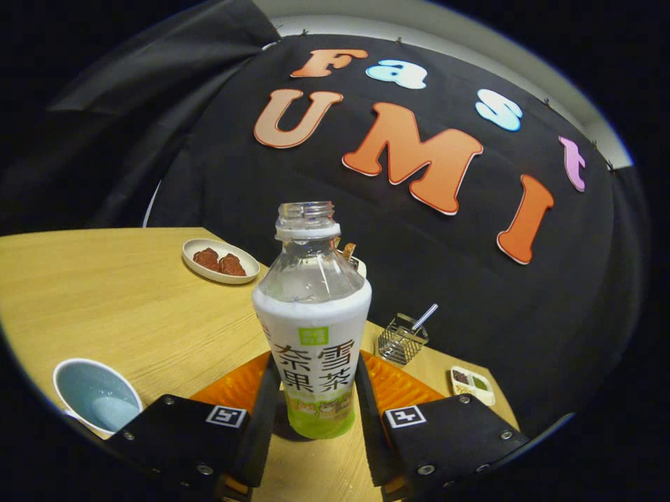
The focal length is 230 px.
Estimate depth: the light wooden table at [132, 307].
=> Its depth is about 24.3 cm.
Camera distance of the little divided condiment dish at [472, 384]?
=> About 36.5 cm from the camera.
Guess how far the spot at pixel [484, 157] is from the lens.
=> Depth: 49.6 cm.
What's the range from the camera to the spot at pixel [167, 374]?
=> About 17.9 cm from the camera.
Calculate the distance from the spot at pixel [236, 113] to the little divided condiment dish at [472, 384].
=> Straight line: 126.3 cm.
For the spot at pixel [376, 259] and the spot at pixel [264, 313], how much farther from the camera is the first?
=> 49.5 cm farther.
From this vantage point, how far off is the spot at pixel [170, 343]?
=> Its depth is about 22.8 cm.
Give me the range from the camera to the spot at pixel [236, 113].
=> The depth is 70.0 cm.
